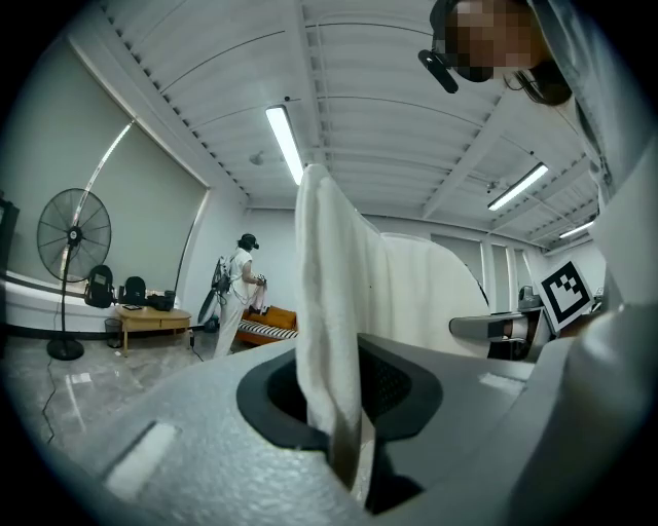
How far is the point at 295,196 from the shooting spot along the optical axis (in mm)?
3097

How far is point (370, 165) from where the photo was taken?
2043 millimetres

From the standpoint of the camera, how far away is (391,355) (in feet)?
0.242

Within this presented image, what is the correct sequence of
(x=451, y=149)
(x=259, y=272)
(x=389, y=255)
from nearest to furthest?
1. (x=389, y=255)
2. (x=451, y=149)
3. (x=259, y=272)

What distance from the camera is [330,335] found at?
0.078m

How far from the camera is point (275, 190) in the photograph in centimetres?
293.8

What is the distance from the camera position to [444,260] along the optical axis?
17.4cm

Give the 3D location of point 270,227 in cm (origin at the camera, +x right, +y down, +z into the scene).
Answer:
(-127.0, -69.1, 320.1)

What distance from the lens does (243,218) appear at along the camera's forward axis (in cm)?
324.4

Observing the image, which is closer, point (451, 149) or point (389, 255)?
point (389, 255)

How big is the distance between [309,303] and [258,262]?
3.305 meters

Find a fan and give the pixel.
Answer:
(72, 239)

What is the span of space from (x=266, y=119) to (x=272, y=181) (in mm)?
1284

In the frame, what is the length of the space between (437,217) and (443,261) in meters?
3.444

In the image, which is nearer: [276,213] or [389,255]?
[389,255]

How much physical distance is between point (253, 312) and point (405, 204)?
11.903 feet

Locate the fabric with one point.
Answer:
(330,308)

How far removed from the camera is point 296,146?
1.482m

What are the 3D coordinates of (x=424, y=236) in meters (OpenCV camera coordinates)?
(1.932, -0.466, 2.891)
